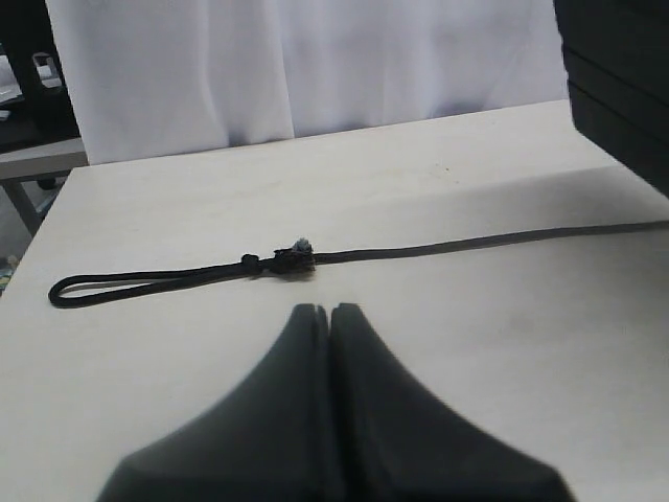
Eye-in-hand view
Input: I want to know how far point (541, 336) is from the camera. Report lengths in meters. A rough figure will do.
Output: 0.36 meters.
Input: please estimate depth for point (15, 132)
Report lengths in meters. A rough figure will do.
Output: 0.73 meters.
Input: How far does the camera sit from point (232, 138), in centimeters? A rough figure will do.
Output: 68 centimeters.
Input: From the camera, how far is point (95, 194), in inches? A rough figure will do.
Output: 24 inches.
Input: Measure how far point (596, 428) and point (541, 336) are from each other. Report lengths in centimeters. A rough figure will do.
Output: 7 centimeters.
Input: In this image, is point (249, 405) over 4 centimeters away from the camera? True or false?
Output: True.
